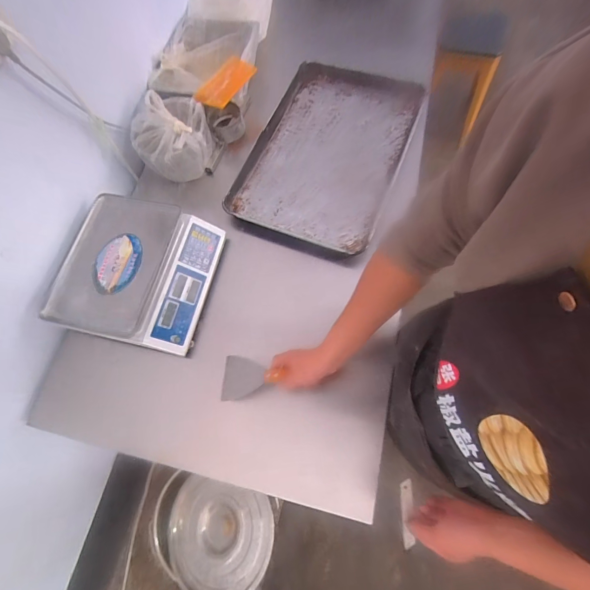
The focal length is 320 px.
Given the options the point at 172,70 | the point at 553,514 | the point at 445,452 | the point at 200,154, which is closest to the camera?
the point at 553,514

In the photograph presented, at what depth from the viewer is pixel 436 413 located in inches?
18.51

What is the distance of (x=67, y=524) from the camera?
1047 millimetres

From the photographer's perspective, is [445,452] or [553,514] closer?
[553,514]

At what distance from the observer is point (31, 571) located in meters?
0.999

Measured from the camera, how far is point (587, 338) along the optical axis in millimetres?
217

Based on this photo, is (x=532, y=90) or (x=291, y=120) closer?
(x=532, y=90)

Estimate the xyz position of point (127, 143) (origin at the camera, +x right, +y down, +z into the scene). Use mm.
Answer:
(-448, -406, 858)

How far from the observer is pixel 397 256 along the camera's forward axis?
1.619 feet

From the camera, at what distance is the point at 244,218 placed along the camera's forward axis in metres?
0.870

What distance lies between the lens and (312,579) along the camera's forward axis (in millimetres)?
1247

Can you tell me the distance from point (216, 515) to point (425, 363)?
90.8 centimetres

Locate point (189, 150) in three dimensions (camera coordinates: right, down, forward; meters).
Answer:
(-0.278, -0.379, 0.845)

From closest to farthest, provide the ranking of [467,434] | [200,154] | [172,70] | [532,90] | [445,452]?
[532,90] < [467,434] < [445,452] < [200,154] < [172,70]

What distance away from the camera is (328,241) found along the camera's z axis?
85.6cm

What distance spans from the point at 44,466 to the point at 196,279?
78.2cm

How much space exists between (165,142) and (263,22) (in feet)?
1.797

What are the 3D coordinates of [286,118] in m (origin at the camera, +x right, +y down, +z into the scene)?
(-0.027, -0.561, 1.023)

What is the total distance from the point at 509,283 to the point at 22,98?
0.905 metres

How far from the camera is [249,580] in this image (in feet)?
3.031

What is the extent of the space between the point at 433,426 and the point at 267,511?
0.766 m

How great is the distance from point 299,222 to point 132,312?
468mm

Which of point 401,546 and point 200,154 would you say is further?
point 401,546
